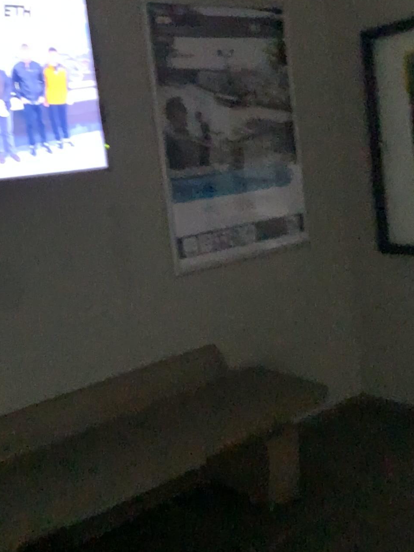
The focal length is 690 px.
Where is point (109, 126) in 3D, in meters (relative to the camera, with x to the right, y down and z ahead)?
(-0.40, -0.62, 2.85)

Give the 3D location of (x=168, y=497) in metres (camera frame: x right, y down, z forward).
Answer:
(-0.17, 0.96, 3.09)

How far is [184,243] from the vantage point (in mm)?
3148

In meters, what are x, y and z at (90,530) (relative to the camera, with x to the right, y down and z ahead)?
(-0.47, 1.03, 2.90)

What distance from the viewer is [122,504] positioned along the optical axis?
9.77 ft

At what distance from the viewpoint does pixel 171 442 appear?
2.60 m

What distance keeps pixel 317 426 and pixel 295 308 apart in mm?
624

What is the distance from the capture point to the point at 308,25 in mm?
3501

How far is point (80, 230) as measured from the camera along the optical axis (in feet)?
9.28

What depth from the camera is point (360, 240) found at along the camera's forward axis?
3.70 m

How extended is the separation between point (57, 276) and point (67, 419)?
563mm

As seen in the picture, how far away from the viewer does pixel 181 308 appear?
316 centimetres

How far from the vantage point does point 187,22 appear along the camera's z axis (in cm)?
308

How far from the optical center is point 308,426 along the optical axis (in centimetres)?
367

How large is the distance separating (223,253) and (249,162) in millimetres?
468

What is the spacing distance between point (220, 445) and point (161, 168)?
3.93 ft

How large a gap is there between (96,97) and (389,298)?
1.85 metres

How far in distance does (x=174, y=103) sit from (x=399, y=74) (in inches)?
44.4
